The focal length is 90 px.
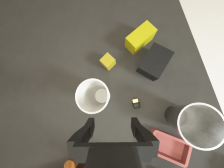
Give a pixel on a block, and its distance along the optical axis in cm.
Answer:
(107, 61), 24.5 cm

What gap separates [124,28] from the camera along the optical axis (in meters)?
0.289

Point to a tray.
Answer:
[172, 148]

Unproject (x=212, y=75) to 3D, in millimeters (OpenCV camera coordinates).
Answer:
(1206, -94, 1042)

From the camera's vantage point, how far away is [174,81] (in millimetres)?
251

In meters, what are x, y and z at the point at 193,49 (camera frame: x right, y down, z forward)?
(0.241, -0.103, 0.257)

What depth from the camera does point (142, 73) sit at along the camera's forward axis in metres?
0.252

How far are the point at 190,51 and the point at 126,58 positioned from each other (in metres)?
0.191

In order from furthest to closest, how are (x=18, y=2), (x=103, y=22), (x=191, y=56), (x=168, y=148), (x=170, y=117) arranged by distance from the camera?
(x=18, y=2)
(x=103, y=22)
(x=191, y=56)
(x=168, y=148)
(x=170, y=117)

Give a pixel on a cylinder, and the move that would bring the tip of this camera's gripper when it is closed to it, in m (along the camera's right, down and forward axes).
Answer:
(70, 163), offset (-0.100, 0.126, 0.061)

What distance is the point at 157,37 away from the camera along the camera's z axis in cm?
27.3

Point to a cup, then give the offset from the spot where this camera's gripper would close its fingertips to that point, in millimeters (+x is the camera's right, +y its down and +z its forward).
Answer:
(197,124), offset (199, 30, 56)

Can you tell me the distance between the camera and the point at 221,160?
8.48 inches

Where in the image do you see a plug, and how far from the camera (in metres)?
(136,104), 0.246 metres

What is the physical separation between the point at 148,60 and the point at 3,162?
1.742ft

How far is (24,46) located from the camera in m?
0.320

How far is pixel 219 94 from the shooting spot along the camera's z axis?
1.008 meters

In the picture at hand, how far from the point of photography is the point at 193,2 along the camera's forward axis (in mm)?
1187

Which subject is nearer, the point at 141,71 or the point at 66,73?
the point at 141,71

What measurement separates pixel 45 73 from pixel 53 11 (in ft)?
0.787

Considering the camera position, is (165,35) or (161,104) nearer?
(161,104)

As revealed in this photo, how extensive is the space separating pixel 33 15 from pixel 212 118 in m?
0.628
